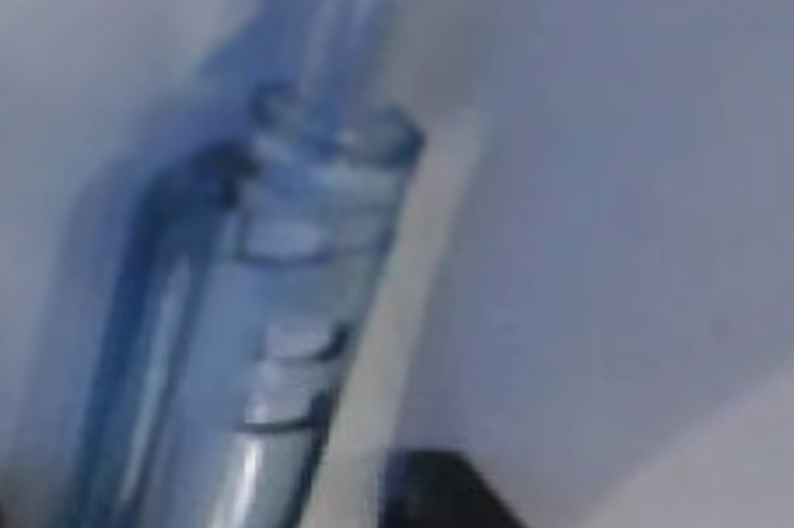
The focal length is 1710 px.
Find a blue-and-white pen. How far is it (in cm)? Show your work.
Position in the image: (264, 239)
Opposite edges: (83, 458), (296, 526)
Size in pixels = √((296 − 83)² + (526 − 458)²) = 224 px
True size ≈ 1.4 cm
Distance = focal length × true size ÷ size in pixels = 1710 × 1.4 ÷ 224 = 10.7 cm
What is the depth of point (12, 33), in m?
0.10
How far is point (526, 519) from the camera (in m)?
0.12
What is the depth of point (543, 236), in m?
0.11
